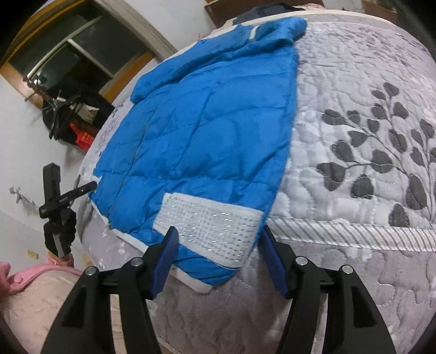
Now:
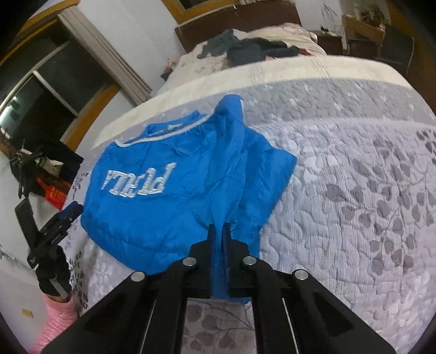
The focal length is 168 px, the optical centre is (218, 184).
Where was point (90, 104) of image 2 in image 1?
[125, 68]
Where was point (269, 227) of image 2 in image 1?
[298, 43]
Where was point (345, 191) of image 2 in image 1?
[341, 35]
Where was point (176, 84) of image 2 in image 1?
hidden
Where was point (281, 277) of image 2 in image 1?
on the gripper
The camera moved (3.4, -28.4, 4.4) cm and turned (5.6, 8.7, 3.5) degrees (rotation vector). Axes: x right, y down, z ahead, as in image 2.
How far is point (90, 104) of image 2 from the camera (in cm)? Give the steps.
In image 1: (125, 68)
Lens distortion: too large to triangulate
Depth ≈ 129.5 cm
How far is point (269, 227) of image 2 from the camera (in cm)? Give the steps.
In image 1: (298, 43)
Lens distortion: too large to triangulate
Depth ≈ 18.5 cm
